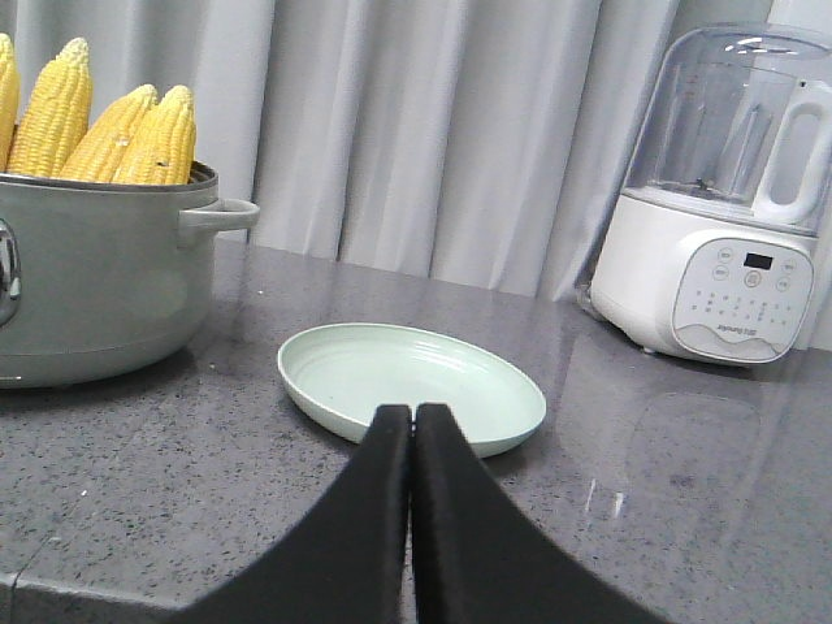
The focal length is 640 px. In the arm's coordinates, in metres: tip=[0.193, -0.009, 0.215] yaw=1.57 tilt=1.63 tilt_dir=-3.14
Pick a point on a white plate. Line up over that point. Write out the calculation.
White plate: at (345, 369)
Spot straight below the gripper: below the image
Error right in the image ≈ -0.024 m
Error up in the image ≈ 0.359 m
Image right, in the arm's axes = (cos(yaw), sin(yaw)) = (cos(1.57), sin(1.57)) = (0.001, 1.000)
Image up, in the arm's axes = (-sin(yaw), cos(yaw)) = (-1.000, 0.001)
Move = error right × image right + error up × image up = -0.024 × (0.001, 1.000) + 0.359 × (-1.000, 0.001) = (-0.359, -0.024) m
Target = tip + move = (0.193, -0.009) + (-0.359, -0.024) = (-0.166, -0.033) m
Distance to move = √((-0.359)² + (-0.024)²) = 0.360 m
Already lined up (within 0.02 m)? 0.360 ≥ 0.02, so no
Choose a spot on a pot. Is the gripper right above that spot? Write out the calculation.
Pot: at (108, 263)
Spot straight below the gripper: below the image
Error right in the image ≈ -0.167 m
Error up in the image ≈ 0.262 m
Image right, in the arm's axes = (cos(yaw), sin(yaw)) = (cos(1.57), sin(1.57)) = (0.001, 1.000)
Image up, in the arm's axes = (-sin(yaw), cos(yaw)) = (-1.000, 0.001)
Move = error right × image right + error up × image up = -0.167 × (0.001, 1.000) + 0.262 × (-1.000, 0.001) = (-0.262, -0.167) m
Target = tip + move = (0.193, -0.009) + (-0.262, -0.167) = (-0.069, -0.176) m
Distance to move = √((-0.262)² + (-0.167)²) = 0.311 m
Lined up (within 0.02 m)? 0.311 ≥ 0.02, so no
